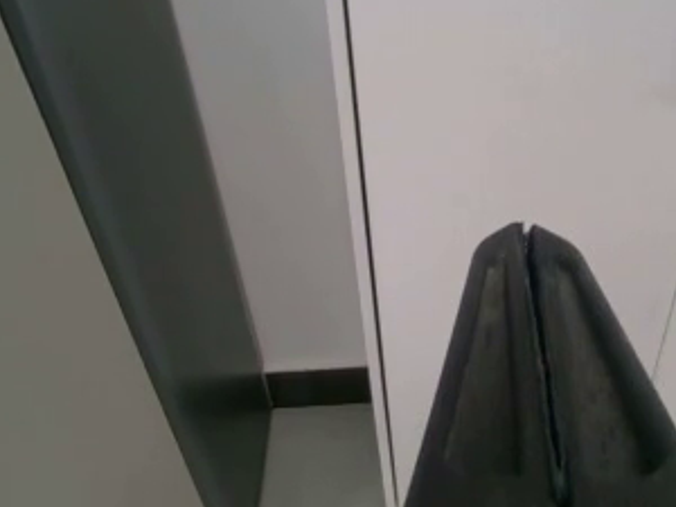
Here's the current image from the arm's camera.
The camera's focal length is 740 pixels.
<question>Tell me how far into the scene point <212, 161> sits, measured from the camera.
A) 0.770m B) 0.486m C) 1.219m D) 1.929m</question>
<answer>A)</answer>
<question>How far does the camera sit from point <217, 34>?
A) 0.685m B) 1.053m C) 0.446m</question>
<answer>A)</answer>
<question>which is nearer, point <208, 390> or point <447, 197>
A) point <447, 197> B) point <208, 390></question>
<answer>A)</answer>
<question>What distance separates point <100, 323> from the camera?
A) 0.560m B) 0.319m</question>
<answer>A)</answer>
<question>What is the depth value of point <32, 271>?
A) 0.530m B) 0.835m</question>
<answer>A)</answer>
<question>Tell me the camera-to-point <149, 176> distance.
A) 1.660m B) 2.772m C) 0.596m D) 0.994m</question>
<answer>C)</answer>
